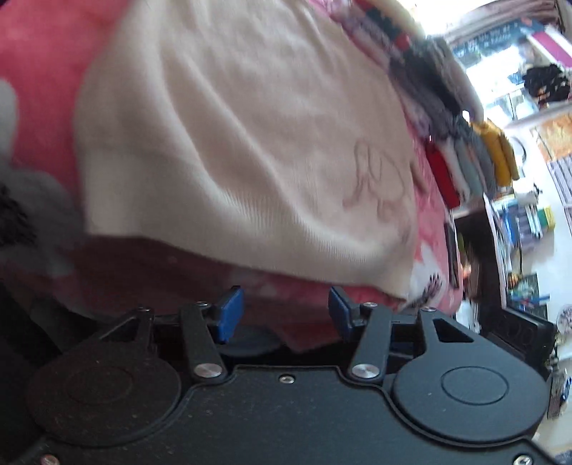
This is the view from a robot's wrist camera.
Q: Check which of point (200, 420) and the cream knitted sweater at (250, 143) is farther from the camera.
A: The cream knitted sweater at (250, 143)
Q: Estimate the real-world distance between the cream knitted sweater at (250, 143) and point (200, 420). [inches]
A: About 6.9 inches
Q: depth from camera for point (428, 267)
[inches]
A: About 15.8 inches
